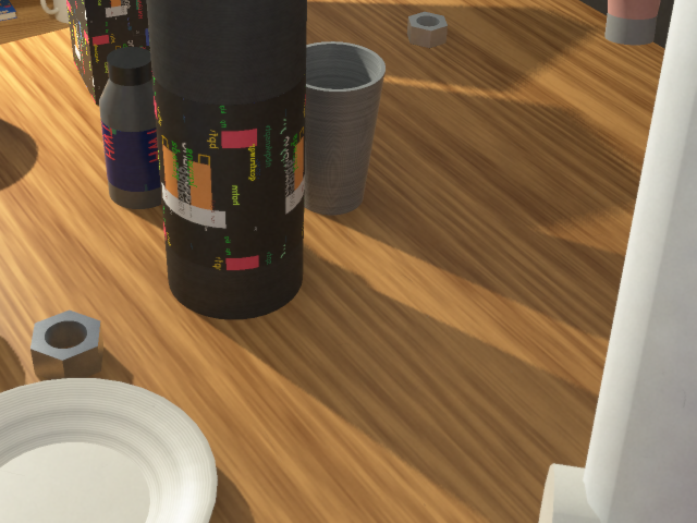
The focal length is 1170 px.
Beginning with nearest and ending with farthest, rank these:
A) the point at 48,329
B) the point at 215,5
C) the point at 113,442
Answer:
the point at 215,5, the point at 113,442, the point at 48,329

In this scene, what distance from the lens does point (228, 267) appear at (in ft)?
2.315

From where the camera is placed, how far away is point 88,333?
2.253ft

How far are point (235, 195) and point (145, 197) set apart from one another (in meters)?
0.161

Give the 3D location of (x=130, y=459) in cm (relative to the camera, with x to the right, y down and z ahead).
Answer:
(-11.8, 10.7, 63.3)

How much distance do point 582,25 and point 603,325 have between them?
41.9 cm

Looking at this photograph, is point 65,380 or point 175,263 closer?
point 65,380

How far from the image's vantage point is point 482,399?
2.247 ft

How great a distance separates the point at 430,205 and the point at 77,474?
332 mm

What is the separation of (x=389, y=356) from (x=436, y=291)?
2.80 inches

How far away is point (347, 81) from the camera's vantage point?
814 millimetres

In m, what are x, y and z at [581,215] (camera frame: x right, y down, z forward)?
(0.166, -0.033, 0.834)

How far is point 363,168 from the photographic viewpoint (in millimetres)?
808

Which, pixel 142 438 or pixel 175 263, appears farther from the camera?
pixel 175 263

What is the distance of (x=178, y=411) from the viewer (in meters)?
0.642

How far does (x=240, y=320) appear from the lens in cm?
73.2

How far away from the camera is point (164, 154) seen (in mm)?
679

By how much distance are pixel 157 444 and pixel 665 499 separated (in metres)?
0.325

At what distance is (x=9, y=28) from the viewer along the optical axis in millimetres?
2374

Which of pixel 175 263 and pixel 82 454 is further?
pixel 175 263

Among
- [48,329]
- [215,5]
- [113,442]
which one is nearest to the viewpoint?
[215,5]

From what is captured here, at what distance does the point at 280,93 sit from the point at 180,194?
90 millimetres

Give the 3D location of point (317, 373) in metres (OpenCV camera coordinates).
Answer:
(-0.019, 0.067, 0.697)
